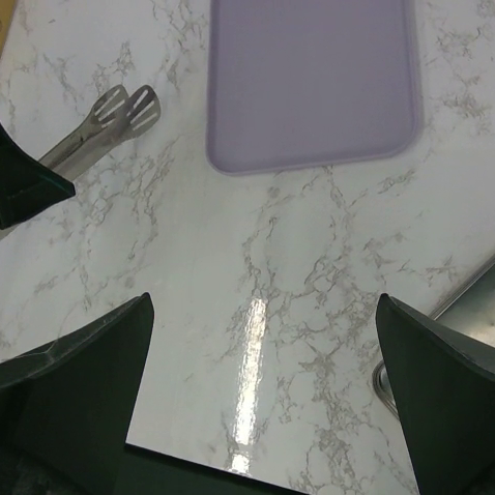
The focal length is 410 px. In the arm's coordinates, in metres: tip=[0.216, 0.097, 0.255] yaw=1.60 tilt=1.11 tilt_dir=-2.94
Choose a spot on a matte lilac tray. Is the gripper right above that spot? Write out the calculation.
Matte lilac tray: at (314, 80)
Spot straight below the gripper: (349, 324)
Offset right in the picture ≈ -0.024 m
Offset up in the picture ≈ 0.256 m
Picture right, in the arm's axes = (cos(yaw), sin(yaw)) = (cos(1.60), sin(1.60)) = (-0.029, 1.000)
Picture up, in the arm's axes = (-sin(yaw), cos(yaw)) = (-1.000, -0.029)
Move = offset right · picture right + offset up · picture up = -0.024 · (-0.029, 1.000) + 0.256 · (-1.000, -0.029) = (-0.255, -0.031) m
Target = tip + move = (0.216, 0.097) + (-0.255, -0.031) = (-0.039, 0.066) m
Distance to move = √((-0.255)² + (-0.031)²) = 0.257 m
Lined up (within 0.02 m)? 0.257 ≥ 0.02, so no
